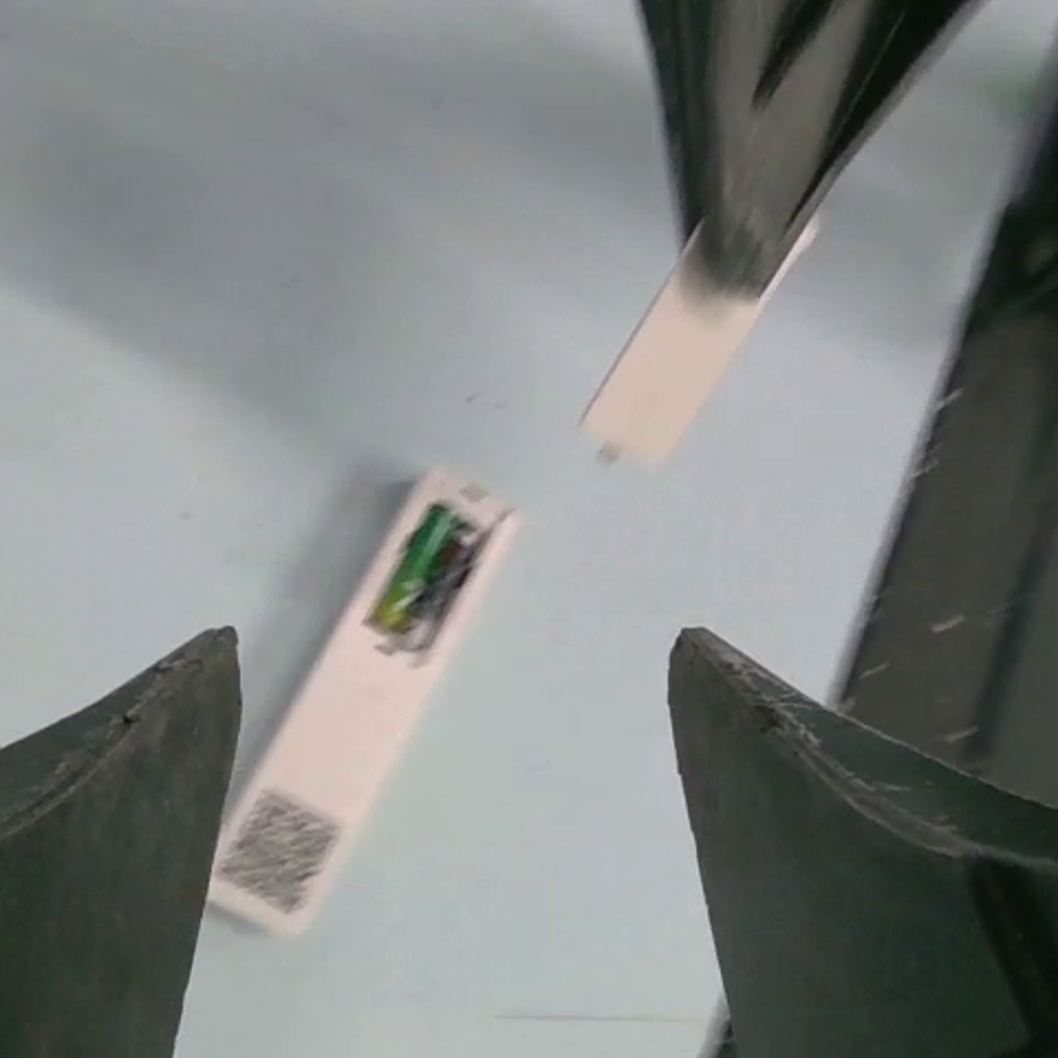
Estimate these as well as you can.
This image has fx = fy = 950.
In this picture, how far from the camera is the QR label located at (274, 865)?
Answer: 11.0 inches.
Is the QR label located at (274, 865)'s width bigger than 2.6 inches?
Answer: No.
